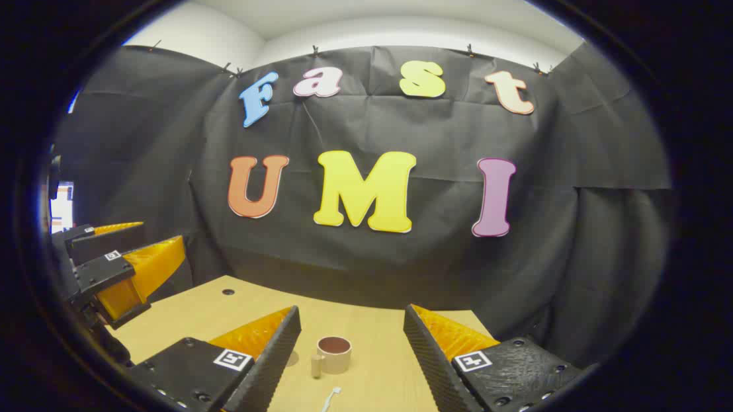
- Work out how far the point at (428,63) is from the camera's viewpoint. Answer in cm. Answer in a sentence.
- In this image, the depth of the point at (428,63) is roughly 78.2 cm.
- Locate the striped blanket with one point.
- The camera can't see the striped blanket from here.
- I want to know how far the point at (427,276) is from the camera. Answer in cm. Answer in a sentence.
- The point at (427,276) lies at roughly 69.2 cm from the camera.
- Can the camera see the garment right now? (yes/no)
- No.
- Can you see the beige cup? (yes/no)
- Yes.
